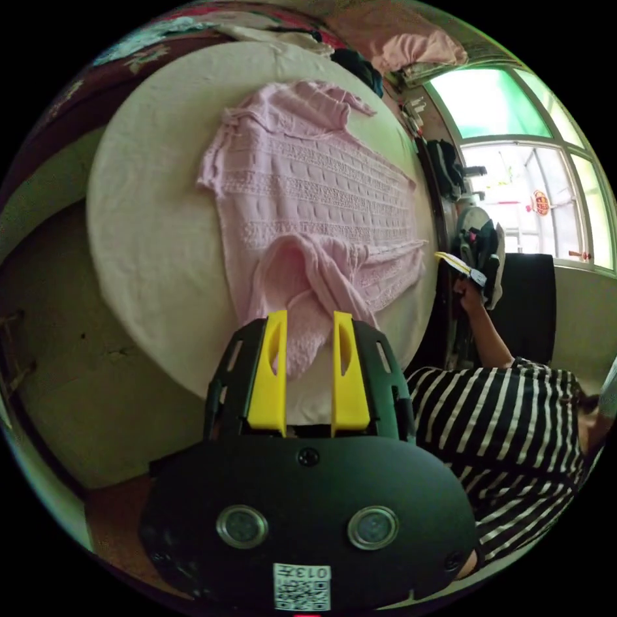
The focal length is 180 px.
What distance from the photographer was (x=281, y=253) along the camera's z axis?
207 millimetres

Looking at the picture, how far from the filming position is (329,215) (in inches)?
10.38

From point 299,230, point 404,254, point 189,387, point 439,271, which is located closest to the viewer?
point 189,387

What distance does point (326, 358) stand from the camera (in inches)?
11.75

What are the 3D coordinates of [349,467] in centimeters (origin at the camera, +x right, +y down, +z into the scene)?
(1.2, 4.7, 4.1)

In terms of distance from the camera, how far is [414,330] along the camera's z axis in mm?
557

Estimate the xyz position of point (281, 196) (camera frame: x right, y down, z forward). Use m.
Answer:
(-0.034, -0.144, 0.209)

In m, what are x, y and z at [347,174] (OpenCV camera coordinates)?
(0.072, -0.253, 0.290)

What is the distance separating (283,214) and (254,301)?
0.116 m

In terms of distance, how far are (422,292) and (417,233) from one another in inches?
7.99

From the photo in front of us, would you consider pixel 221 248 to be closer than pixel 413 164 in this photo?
Yes

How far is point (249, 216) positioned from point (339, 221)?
154 millimetres

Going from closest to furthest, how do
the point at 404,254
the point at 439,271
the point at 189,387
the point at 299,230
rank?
the point at 189,387 < the point at 299,230 < the point at 404,254 < the point at 439,271

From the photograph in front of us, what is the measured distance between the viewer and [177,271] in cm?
15.2

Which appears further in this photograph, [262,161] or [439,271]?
[439,271]

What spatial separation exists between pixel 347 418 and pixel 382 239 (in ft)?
1.280

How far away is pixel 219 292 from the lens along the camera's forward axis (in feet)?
0.595

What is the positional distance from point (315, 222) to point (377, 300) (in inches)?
7.67

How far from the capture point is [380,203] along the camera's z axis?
1.193ft

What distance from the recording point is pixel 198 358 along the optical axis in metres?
0.170

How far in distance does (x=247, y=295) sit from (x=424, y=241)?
65.2 cm

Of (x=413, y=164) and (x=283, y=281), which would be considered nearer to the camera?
(x=283, y=281)

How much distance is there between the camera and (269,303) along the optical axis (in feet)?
0.685
